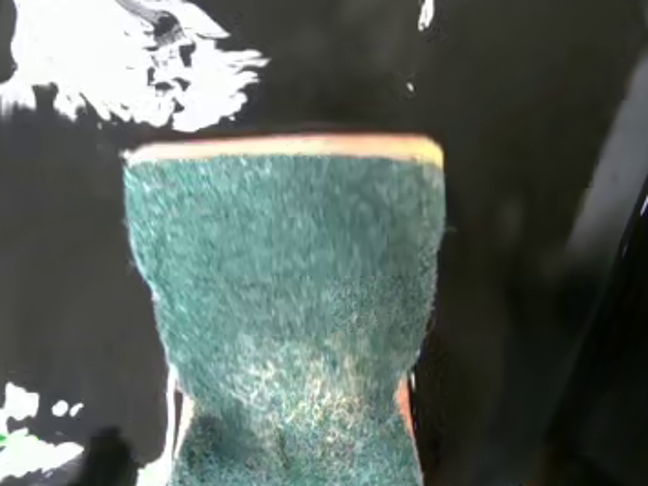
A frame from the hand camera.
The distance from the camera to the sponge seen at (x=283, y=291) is 4 in.
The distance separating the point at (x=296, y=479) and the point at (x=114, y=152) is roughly 3 in.
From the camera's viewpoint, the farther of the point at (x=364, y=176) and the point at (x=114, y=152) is the point at (x=114, y=152).
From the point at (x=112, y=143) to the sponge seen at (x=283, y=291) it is 2 in.
